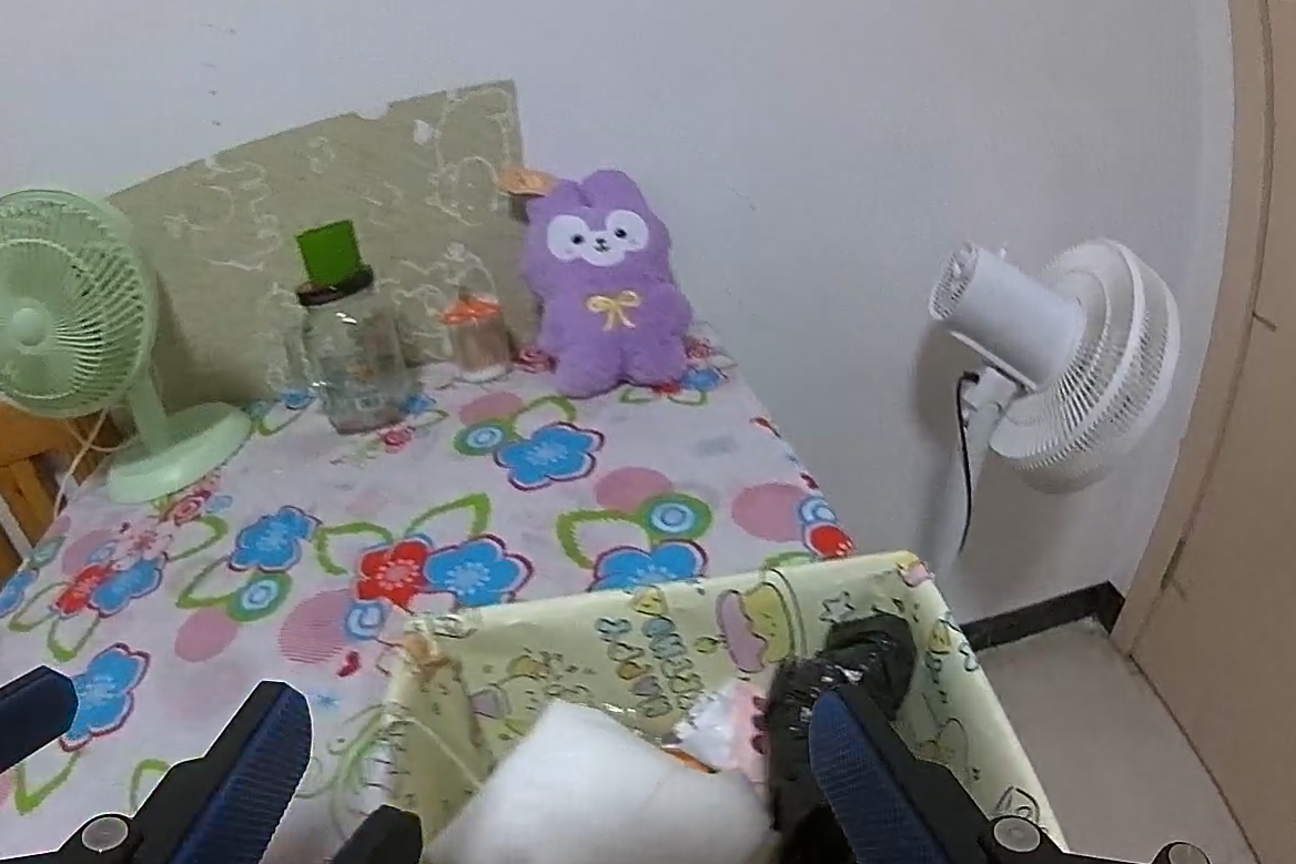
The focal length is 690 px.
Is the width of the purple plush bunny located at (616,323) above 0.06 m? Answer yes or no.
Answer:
yes
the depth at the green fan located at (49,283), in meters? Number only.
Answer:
0.415
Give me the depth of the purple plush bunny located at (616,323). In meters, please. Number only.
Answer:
0.571
